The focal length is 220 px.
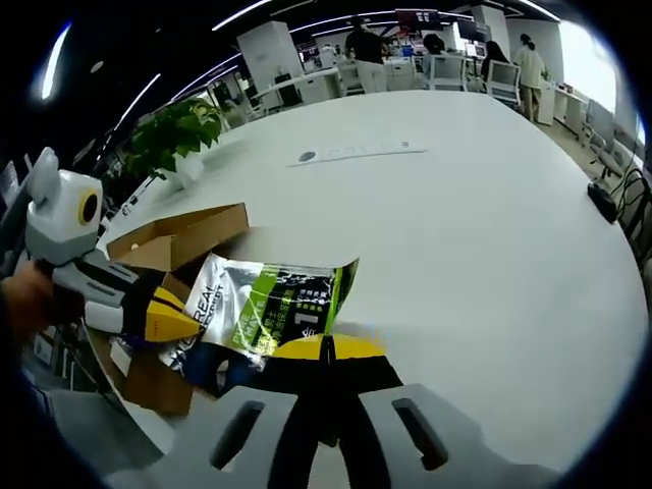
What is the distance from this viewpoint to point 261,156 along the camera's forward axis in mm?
534

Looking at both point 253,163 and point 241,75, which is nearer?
point 253,163

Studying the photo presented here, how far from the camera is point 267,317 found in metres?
0.145

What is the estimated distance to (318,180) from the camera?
365 millimetres

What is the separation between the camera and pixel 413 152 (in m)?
0.354

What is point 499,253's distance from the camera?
7.31 inches

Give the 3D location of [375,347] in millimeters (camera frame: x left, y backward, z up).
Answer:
(-22, -86, -48)

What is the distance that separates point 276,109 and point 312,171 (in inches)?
184.80

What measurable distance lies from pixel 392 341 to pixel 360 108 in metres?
0.696

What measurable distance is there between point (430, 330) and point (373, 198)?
0.196 m

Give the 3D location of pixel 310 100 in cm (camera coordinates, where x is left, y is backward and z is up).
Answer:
(24.0, -255.7, 198.2)

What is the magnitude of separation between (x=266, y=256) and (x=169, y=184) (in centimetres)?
79.9

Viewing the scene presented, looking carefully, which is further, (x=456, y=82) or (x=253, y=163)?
(x=456, y=82)

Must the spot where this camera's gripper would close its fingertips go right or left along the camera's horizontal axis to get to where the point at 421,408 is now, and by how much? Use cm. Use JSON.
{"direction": "right", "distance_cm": 1.7}

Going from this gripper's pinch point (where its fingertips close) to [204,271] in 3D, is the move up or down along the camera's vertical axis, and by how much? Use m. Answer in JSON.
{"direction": "up", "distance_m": 0.027}

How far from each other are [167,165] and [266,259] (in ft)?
1.520

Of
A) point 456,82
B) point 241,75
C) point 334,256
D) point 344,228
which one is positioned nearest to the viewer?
point 334,256

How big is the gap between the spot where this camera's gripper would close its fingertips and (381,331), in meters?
0.069

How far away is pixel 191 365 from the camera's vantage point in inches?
4.94

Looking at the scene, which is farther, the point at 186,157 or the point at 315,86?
the point at 315,86

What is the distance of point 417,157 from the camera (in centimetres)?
34.1

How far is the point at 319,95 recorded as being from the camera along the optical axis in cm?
248.0

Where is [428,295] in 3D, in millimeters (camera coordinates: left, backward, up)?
(-98, -187, -53)

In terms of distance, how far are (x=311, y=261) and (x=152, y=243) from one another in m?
0.350

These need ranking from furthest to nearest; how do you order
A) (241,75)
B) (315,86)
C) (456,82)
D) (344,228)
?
(241,75) → (315,86) → (456,82) → (344,228)

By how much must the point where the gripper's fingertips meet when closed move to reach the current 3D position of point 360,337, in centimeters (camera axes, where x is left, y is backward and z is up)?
(-1.9, -5.2, -3.3)

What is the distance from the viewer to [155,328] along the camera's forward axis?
0.108 m
